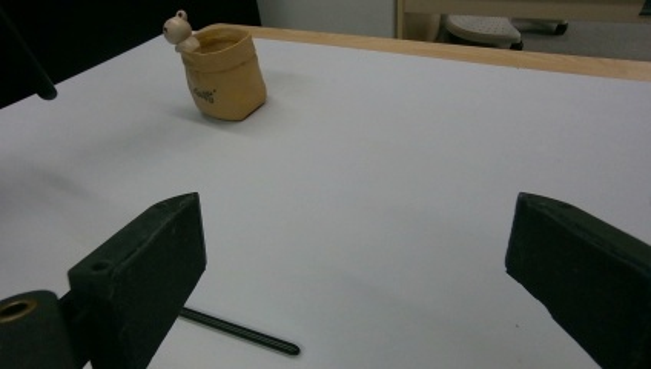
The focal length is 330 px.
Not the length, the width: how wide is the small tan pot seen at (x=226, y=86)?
7.6 centimeters
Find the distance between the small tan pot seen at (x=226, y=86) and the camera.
33.5 centimeters
